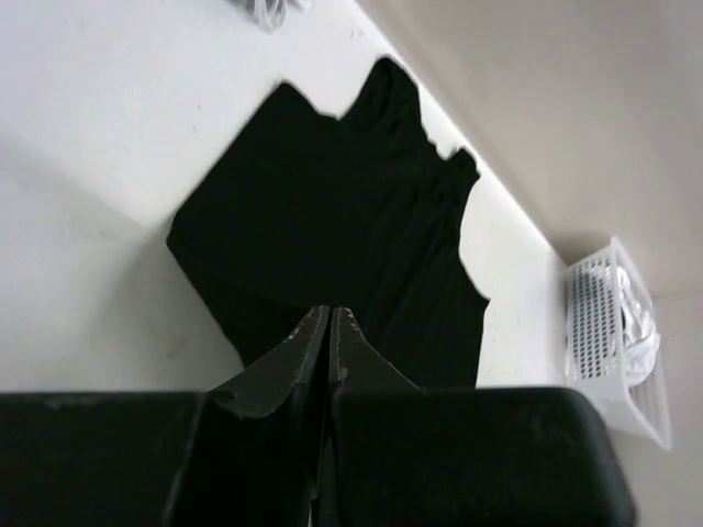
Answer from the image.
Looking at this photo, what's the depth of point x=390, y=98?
57.5 centimetres or so.
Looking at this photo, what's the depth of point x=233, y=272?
35.7 centimetres or so.
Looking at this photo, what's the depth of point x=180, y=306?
32.3 centimetres or so.
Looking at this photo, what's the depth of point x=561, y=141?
71.4 centimetres or so.
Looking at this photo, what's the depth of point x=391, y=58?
60.2 centimetres or so.
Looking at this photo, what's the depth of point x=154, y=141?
34.0 centimetres or so.
